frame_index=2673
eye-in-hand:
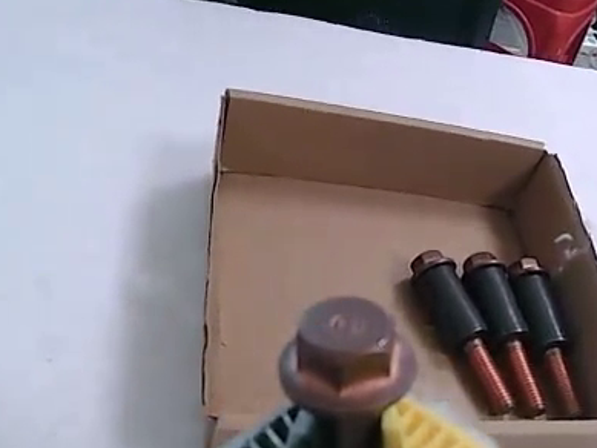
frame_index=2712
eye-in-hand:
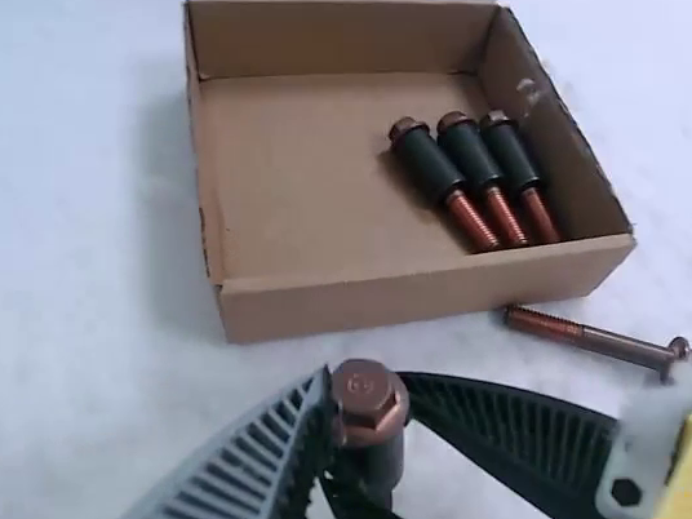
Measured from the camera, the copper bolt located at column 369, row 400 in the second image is 12.2 cm away.
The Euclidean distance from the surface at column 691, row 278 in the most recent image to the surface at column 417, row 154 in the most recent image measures 12.8 cm.
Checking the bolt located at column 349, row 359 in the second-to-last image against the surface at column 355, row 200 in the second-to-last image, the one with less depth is the bolt located at column 349, row 359 in the second-to-last image.
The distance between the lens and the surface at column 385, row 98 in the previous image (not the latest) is 40.4 cm.
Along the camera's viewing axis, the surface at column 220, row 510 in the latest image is 9.2 cm out.
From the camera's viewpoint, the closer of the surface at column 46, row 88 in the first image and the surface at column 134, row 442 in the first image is the surface at column 134, row 442 in the first image.
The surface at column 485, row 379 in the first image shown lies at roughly 26.6 cm from the camera.
